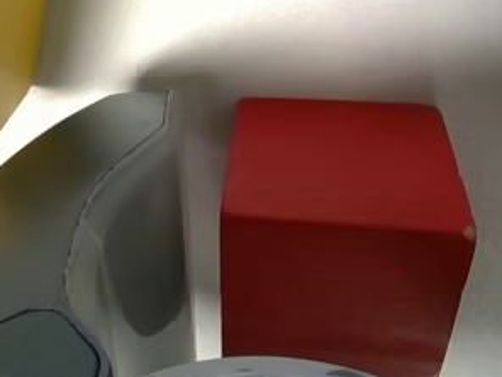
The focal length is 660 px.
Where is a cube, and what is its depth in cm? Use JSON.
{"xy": [346, 233], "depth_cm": 10.6}
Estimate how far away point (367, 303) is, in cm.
11.3
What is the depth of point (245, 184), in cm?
11.5
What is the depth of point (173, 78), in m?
0.140
